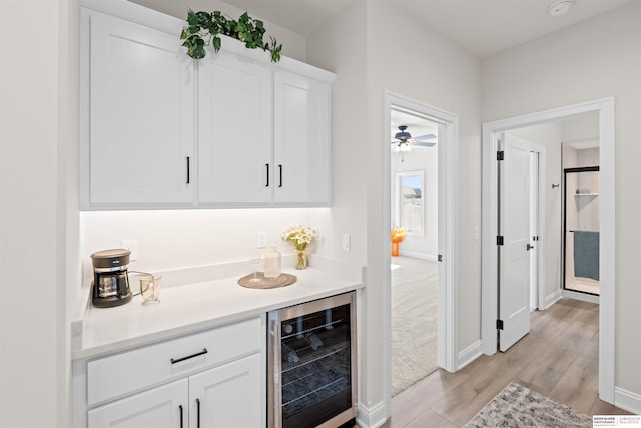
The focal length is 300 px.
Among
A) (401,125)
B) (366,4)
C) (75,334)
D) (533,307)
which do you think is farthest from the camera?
(401,125)

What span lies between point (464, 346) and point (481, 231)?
1.09 m

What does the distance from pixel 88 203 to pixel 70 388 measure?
77 centimetres

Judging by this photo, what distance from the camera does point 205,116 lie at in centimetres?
172

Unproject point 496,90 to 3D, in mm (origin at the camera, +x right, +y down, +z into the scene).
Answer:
(1677, -1175, 2898)

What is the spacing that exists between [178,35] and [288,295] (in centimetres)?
154

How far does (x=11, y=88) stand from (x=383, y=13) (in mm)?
2059

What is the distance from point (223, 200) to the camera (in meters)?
1.79

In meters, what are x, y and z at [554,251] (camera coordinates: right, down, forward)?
(3.36, 0.53, 4.36)

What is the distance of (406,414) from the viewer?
2.13 metres

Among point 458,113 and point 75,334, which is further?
point 458,113

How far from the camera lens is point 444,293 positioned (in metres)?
2.68

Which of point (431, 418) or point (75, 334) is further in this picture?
point (431, 418)

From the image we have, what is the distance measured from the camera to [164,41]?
5.21ft

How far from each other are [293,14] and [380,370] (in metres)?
2.60

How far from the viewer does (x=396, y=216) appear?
331 inches

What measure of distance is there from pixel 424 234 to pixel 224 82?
22.5 ft

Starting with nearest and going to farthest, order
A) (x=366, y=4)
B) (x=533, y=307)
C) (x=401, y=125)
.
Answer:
(x=366, y=4) < (x=533, y=307) < (x=401, y=125)

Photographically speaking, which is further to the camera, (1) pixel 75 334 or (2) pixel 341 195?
(2) pixel 341 195

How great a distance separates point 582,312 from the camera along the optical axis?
397cm

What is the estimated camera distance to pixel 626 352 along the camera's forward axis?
2.16 m

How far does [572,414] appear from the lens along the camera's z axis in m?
2.10

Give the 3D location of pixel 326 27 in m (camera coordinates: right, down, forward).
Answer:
(0.04, -1.41, 2.30)
